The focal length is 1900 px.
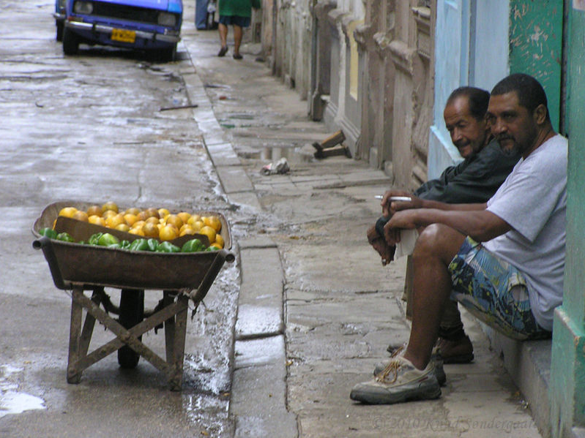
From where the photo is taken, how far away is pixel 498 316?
777 centimetres

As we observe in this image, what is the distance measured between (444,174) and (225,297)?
2769 mm

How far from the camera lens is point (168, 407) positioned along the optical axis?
8.49 metres

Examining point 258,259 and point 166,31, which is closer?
point 258,259

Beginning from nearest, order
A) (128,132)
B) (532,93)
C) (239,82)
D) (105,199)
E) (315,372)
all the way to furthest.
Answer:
(532,93) < (315,372) < (105,199) < (128,132) < (239,82)

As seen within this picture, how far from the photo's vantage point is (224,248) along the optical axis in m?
9.02

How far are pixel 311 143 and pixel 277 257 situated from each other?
10.1m

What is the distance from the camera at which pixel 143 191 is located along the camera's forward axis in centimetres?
1794

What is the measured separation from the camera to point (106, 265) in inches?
324

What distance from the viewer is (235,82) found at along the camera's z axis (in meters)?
35.2

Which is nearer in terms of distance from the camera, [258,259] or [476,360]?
[476,360]

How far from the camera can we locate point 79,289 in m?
8.48

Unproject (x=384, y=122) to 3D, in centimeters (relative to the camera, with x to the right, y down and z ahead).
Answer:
(92, -97, 1909)

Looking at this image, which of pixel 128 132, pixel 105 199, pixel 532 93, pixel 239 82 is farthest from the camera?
pixel 239 82

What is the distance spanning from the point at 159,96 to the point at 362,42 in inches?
442

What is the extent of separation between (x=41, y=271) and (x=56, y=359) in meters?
3.17

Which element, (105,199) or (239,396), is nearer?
(239,396)

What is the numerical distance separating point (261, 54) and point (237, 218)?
25848 mm

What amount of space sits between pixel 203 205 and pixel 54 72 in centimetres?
1794

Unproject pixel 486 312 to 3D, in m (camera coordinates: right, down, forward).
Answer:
(0.80, 0.38, 7.81)

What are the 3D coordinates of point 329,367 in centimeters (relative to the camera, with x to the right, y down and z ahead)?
(18, 72, 920)

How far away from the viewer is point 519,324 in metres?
7.77

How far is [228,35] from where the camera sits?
5194cm
